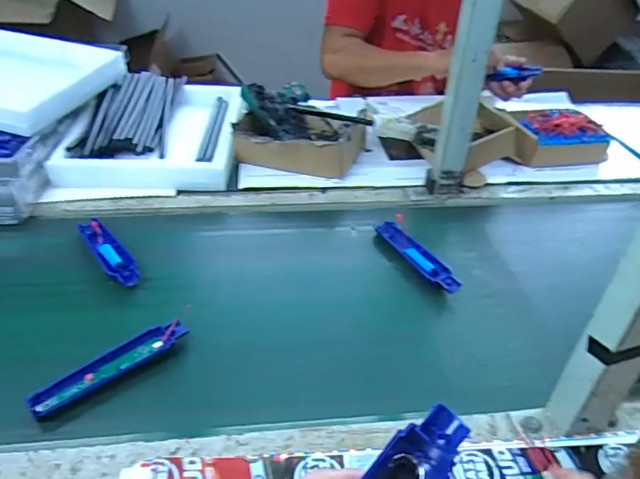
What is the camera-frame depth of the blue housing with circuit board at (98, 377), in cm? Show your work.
Edge pixels: (30, 412), (184, 326)
Physical size across the line of sight: about 19.3 cm
Apparent size = sqrt((184 - 30)^2 + (412 - 326)^2) = 176 px
Focal length: about 520 px
Depth = focal length * physical size / apparent size = 520 * 19.3 / 176 = 57.0 cm
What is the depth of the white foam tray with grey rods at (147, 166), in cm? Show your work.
Edge pixels: (45, 164), (232, 169)
Physical size across the line of sight: about 35.5 cm
Apparent size = sqrt((232 - 45)^2 + (169 - 164)^2) = 187 px
Depth = focal length * physical size / apparent size = 520 * 35.5 / 187 = 98.7 cm
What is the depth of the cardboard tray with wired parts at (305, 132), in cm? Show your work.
Edge pixels: (232, 130), (366, 130)
Physical size across the line of sight: about 24.9 cm
Apparent size = 366 - 232 = 134 px
Depth = focal length * physical size / apparent size = 520 * 24.9 / 134 = 96.6 cm
